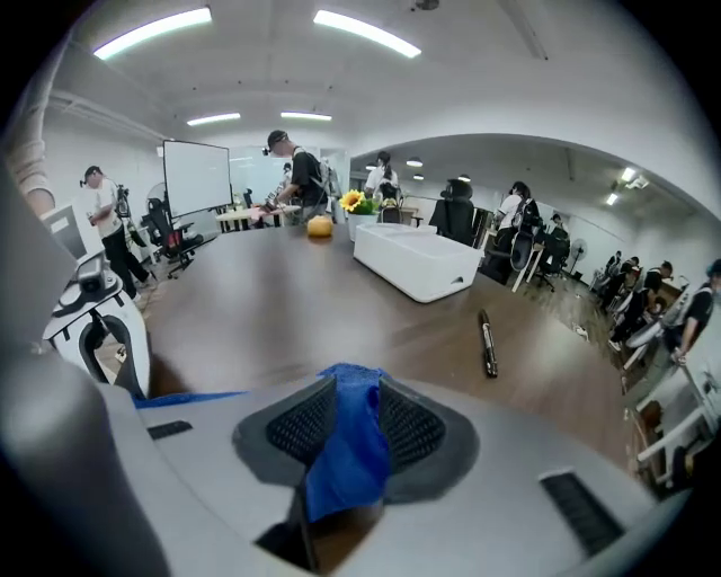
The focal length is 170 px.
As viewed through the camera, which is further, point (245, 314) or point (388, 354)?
point (245, 314)

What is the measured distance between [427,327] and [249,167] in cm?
523.7

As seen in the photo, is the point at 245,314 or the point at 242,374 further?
the point at 245,314

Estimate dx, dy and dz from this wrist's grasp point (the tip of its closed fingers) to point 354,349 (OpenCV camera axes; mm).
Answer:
(0, 15, 92)

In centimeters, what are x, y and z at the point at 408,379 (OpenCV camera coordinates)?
(5.2, 9.2, 16.7)

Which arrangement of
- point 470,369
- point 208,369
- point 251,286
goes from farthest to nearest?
1. point 251,286
2. point 470,369
3. point 208,369

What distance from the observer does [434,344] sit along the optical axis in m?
0.213

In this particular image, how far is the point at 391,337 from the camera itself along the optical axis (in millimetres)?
219

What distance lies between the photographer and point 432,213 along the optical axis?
8.715 feet

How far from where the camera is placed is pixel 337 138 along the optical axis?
12.232ft

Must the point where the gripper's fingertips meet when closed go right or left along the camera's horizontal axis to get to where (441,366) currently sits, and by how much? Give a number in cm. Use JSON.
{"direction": "right", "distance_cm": 10.3}

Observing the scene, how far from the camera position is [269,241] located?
0.550m

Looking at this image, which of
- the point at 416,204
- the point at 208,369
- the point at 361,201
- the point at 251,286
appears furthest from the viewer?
the point at 416,204

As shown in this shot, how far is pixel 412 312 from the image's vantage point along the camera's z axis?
26.9 cm

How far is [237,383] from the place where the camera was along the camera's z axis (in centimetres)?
14.1

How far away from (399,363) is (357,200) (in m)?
0.525

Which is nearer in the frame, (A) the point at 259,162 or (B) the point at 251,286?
(B) the point at 251,286

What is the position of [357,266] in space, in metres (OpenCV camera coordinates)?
(-0.006, -0.064, 0.407)

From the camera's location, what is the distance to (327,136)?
364.8cm

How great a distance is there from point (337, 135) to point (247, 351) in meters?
5.658

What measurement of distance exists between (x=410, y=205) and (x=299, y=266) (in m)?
3.313

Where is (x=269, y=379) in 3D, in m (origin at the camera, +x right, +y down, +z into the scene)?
(-0.093, 0.089, 0.153)

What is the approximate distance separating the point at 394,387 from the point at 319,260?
1.260 ft

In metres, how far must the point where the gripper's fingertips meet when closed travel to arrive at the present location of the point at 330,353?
0.090

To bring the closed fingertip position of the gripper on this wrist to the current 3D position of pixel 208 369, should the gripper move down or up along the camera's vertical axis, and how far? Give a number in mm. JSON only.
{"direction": "down", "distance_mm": 33}

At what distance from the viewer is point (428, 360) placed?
19.0cm

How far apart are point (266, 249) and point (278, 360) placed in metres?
0.418
